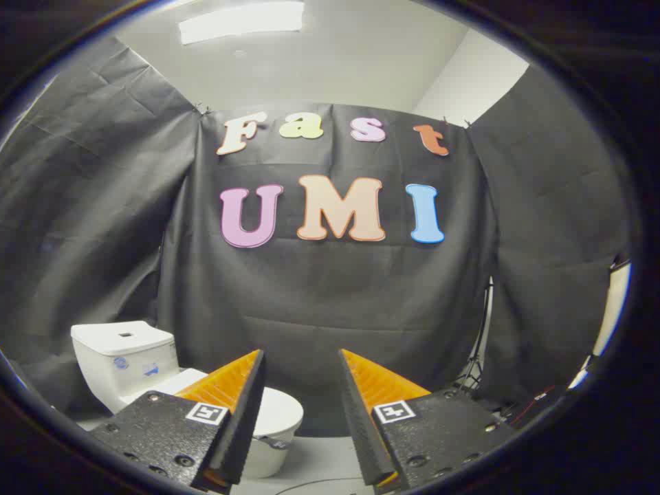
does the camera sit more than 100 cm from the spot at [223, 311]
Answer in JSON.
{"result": false}
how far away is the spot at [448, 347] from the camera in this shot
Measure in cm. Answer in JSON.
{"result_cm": 73.5}
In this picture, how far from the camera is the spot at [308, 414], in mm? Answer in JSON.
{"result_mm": 632}
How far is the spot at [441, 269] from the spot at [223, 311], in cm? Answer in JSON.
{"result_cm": 84.7}
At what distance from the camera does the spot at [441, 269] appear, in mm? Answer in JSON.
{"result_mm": 779}
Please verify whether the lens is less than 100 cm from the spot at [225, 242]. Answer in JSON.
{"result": true}
